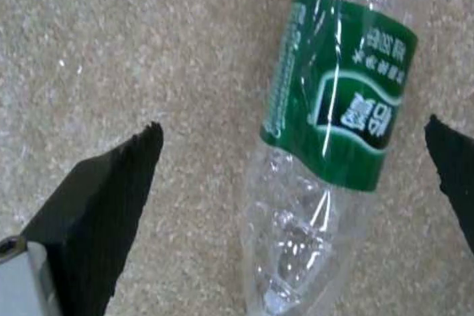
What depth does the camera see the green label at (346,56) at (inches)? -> 5.3
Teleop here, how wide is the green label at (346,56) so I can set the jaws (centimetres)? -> 5.6
